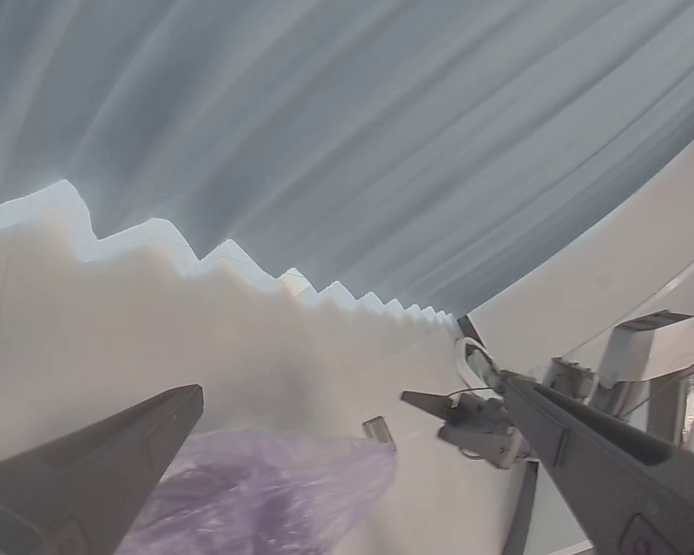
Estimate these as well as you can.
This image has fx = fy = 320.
In this photo, does the spot at pixel (425, 324) lie less than 100 inches from the point the shot was taken from? Yes.
In this photo, does the spot at pixel (415, 433) lie less than 70 inches from the point the shot was taken from? Yes.
In this photo, does the spot at pixel (253, 310) lie less than 50 inches from the point the shot was taken from? Yes.
In this photo, does the spot at pixel (77, 287) lie less than 39 inches from the point the shot was taken from? Yes.
In this photo, does the spot at pixel (602, 203) lie less than 90 inches from the point the shot was taken from? Yes.
In this photo, does the spot at pixel (515, 86) lie less than 10 inches from the point the shot was taken from? No.
